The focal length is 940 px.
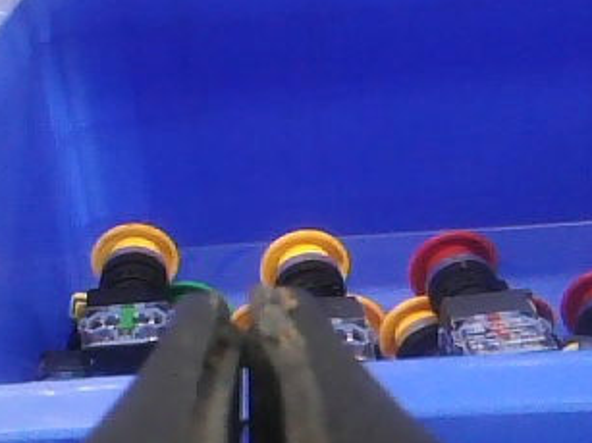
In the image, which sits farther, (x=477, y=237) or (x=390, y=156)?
(x=390, y=156)

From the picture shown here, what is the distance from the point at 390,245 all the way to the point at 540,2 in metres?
0.147

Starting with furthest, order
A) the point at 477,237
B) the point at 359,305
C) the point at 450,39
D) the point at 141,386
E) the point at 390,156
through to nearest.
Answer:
1. the point at 390,156
2. the point at 450,39
3. the point at 477,237
4. the point at 359,305
5. the point at 141,386

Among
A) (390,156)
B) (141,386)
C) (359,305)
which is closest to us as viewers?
(141,386)

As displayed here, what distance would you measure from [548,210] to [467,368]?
35.2 cm

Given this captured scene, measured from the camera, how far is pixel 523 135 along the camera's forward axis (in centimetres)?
49.4

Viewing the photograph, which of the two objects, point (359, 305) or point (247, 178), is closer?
point (359, 305)

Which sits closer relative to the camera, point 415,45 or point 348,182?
point 415,45

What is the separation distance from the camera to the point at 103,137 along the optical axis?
19.14 inches

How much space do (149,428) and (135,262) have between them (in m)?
0.326

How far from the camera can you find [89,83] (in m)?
0.471

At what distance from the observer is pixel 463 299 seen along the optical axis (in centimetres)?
38.0

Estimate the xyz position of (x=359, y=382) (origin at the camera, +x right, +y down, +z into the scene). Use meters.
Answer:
(0.006, 0.015, 0.093)

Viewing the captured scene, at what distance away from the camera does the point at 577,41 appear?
0.470m

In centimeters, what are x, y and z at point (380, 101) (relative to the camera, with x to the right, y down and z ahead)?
(4.3, -6.2, 48.2)

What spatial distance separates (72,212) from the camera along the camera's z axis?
482mm

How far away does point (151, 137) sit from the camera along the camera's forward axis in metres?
0.488

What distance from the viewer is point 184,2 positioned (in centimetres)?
45.3

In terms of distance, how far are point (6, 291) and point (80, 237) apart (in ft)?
0.400

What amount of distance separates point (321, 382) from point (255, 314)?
0.79 inches

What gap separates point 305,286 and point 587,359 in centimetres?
21.2

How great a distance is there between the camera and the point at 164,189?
1.651 ft

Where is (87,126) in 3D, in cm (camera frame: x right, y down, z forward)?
(-10.8, -4.9, 48.1)
